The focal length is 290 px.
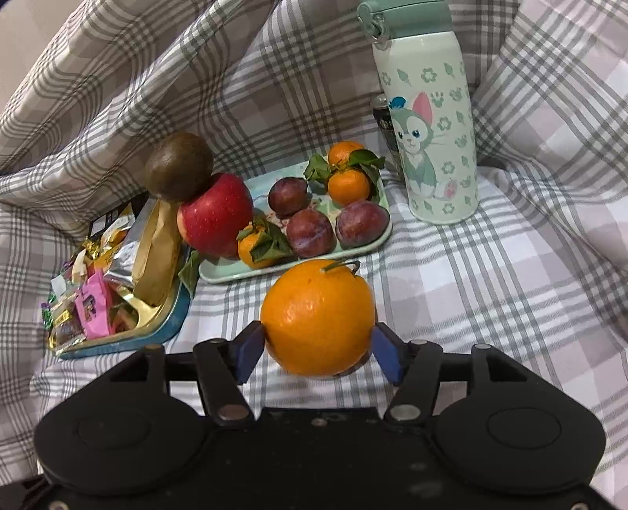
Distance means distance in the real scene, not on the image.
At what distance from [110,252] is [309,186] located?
25.9cm

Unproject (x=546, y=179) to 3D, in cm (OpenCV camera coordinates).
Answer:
(18.1, -6.3, 17.7)

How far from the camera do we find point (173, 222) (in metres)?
0.28

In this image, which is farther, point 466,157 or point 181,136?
point 181,136

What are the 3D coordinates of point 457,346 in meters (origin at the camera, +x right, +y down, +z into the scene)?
(0.088, 0.057, 0.169)

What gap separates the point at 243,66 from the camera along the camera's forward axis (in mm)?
212

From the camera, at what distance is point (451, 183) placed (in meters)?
0.20

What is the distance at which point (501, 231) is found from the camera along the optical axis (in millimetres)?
205

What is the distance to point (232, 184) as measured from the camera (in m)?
0.24

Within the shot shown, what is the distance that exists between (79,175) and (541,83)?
18.14 inches

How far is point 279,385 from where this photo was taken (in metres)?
0.19

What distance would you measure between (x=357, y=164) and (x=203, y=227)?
5.75 inches

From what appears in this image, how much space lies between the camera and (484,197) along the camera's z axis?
230 mm

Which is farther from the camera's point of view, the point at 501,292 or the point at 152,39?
the point at 152,39

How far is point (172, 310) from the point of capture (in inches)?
9.42

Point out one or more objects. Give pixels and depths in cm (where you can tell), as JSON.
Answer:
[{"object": "pale green fruit tray", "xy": [220, 273], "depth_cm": 27.1}, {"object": "red apple", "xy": [216, 214], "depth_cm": 23.2}, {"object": "green cat-print bottle", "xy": [428, 118], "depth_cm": 17.1}, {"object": "big orange", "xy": [318, 314], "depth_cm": 12.9}, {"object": "dark can", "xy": [387, 122]}, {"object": "brown round fruit", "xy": [179, 165], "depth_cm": 20.8}]

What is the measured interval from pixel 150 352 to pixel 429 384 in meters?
0.08

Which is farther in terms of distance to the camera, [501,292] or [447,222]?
[447,222]
